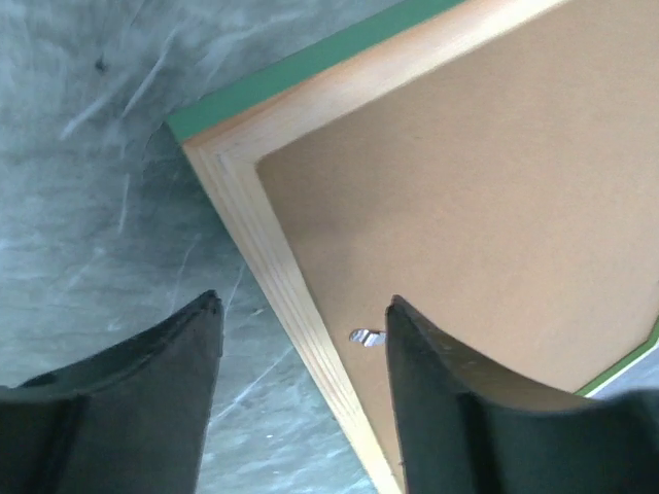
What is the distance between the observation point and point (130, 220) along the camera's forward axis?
137 mm

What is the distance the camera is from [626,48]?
18.5 centimetres

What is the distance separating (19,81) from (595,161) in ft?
0.78

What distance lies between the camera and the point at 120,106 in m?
0.12

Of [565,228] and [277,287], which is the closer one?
[277,287]

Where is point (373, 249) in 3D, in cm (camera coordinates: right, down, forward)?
(1.8, 0.1, 18.2)

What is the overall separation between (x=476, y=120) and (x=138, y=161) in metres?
0.12

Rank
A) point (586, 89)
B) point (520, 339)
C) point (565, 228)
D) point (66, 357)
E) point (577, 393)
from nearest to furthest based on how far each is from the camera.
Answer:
1. point (66, 357)
2. point (586, 89)
3. point (565, 228)
4. point (520, 339)
5. point (577, 393)

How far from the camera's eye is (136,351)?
0.304 ft

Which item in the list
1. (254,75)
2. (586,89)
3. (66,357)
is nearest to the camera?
(254,75)

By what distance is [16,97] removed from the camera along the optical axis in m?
0.10

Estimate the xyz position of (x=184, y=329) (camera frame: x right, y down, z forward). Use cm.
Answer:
(-3.5, 2.0, 10.6)

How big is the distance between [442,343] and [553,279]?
0.675ft

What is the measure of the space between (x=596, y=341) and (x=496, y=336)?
0.539 feet

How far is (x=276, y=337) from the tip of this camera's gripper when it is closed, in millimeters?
59

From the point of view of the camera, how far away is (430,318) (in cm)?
23.2

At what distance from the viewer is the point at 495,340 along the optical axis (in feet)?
0.94

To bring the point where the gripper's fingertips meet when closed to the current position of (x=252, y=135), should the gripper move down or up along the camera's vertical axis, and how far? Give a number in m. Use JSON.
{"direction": "up", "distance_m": 0.050}

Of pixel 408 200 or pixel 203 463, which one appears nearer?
pixel 203 463

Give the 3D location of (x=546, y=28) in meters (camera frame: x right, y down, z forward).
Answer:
(0.077, -0.077, 0.157)

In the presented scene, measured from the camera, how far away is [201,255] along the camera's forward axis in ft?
0.51

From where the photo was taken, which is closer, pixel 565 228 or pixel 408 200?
pixel 408 200

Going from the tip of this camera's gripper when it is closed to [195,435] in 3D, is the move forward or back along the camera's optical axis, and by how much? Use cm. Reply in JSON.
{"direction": "back", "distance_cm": 5.0}

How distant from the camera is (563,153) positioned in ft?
0.67

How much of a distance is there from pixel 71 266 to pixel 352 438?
0.20 m

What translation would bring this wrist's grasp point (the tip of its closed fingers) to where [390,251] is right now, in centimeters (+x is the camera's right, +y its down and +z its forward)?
(3.4, -1.6, 3.9)
